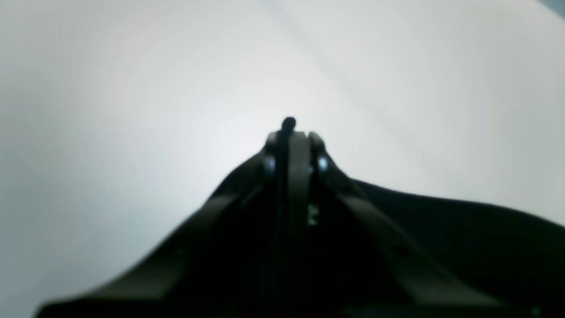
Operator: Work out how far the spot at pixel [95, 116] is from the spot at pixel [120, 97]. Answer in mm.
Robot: 20 millimetres
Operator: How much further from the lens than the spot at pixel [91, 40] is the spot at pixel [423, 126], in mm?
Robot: 29 millimetres
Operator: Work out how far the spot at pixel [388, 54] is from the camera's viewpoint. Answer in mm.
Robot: 227 millimetres
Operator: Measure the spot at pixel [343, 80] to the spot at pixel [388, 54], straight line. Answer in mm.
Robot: 52 millimetres
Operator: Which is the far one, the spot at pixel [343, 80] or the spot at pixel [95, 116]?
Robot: The spot at pixel [343, 80]
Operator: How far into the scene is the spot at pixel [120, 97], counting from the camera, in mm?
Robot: 186 millimetres
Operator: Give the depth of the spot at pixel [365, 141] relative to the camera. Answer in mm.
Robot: 205 millimetres
